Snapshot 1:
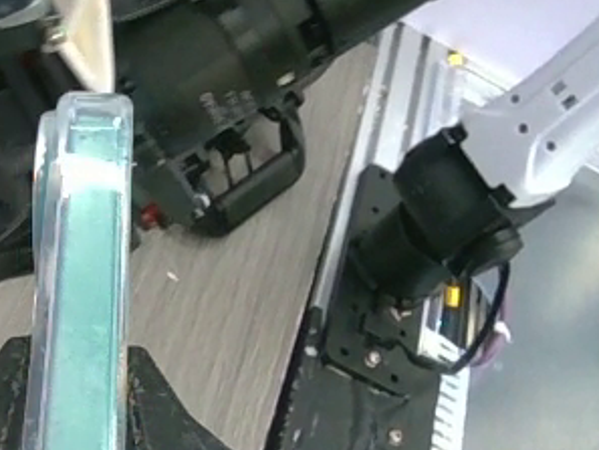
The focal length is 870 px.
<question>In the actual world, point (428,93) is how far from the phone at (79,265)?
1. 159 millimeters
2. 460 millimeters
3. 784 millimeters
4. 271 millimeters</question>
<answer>3</answer>
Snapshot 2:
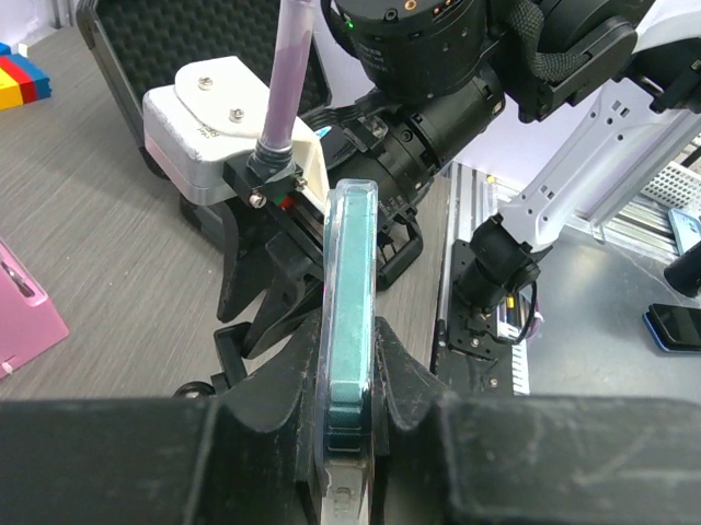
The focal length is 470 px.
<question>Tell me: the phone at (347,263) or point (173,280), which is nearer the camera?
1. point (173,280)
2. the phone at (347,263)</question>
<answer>2</answer>
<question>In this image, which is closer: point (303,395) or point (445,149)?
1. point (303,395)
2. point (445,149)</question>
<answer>1</answer>
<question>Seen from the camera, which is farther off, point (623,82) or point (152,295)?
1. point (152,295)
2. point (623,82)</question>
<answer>1</answer>
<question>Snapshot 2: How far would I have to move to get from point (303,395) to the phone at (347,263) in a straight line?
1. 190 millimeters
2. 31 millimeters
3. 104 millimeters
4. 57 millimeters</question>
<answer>2</answer>
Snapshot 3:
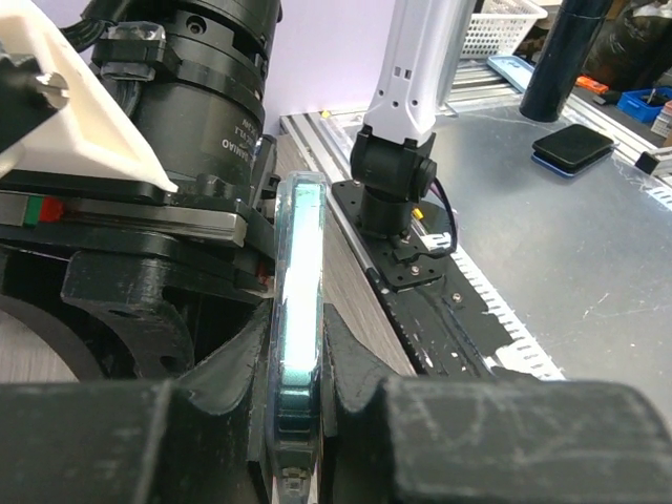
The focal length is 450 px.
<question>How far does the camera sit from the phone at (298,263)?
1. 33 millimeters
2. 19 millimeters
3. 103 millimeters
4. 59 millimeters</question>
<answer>3</answer>
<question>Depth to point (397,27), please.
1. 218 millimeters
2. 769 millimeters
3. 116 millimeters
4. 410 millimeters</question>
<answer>4</answer>
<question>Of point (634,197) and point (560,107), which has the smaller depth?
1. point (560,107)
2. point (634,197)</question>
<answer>2</answer>
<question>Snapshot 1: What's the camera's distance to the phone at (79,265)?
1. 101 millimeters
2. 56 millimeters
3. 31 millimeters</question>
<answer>1</answer>
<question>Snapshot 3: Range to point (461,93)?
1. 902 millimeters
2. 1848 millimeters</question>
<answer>1</answer>
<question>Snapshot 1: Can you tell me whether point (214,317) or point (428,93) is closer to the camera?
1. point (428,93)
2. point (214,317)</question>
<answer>2</answer>
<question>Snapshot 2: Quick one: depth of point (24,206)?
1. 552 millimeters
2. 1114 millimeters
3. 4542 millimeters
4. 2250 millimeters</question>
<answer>1</answer>
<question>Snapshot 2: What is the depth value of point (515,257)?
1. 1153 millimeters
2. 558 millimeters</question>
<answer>2</answer>
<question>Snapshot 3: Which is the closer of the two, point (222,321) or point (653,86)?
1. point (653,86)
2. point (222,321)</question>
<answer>2</answer>
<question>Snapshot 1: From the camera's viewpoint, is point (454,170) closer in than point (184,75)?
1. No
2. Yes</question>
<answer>1</answer>
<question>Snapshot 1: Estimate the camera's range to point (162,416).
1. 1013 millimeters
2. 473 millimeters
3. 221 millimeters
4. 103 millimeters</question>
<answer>4</answer>
